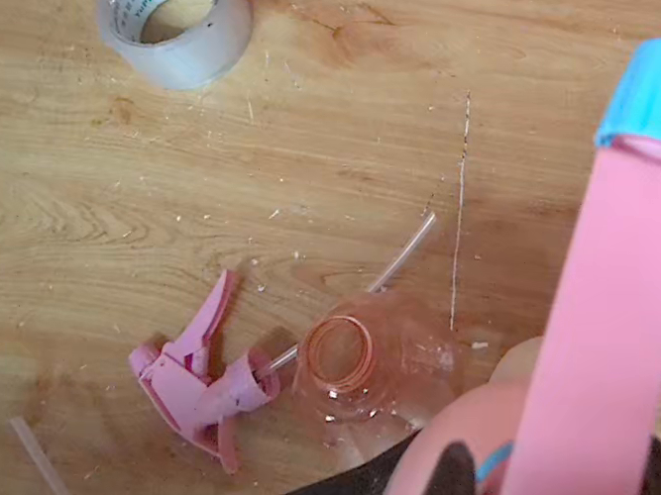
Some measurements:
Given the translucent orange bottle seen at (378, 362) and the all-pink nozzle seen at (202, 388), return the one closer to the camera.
It looks like the translucent orange bottle is nearer.
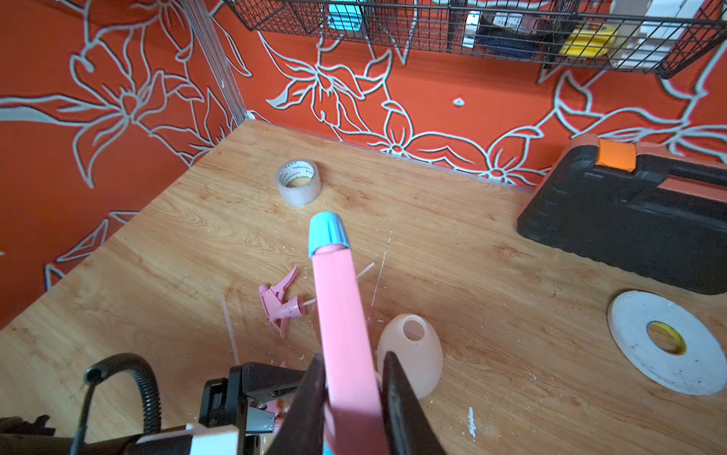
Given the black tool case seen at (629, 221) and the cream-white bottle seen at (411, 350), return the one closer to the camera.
It looks like the cream-white bottle is nearer.
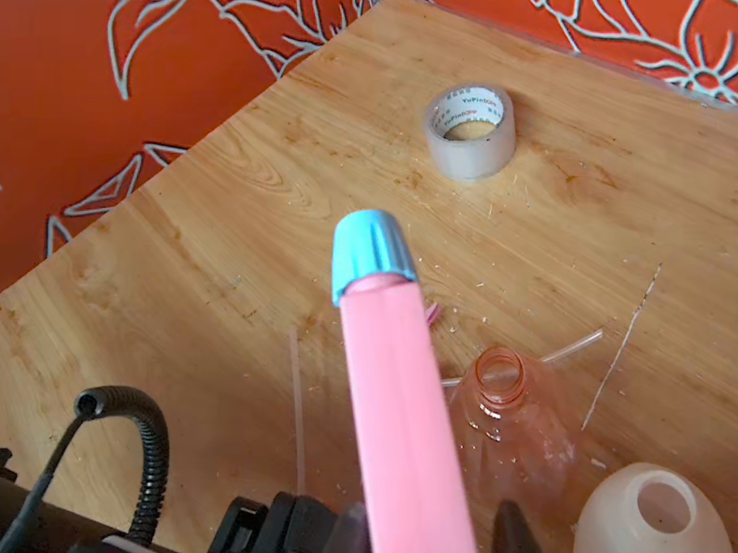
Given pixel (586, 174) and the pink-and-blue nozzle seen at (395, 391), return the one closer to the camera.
It looks like the pink-and-blue nozzle seen at (395, 391) is nearer.
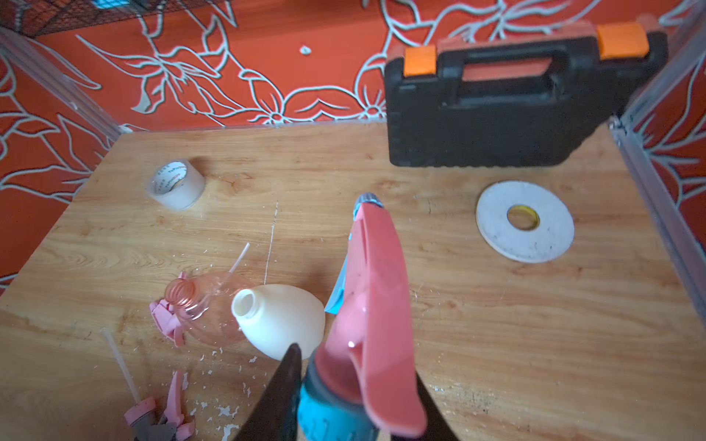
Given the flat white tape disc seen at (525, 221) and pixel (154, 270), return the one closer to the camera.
It looks like the flat white tape disc seen at (525, 221) is nearer.
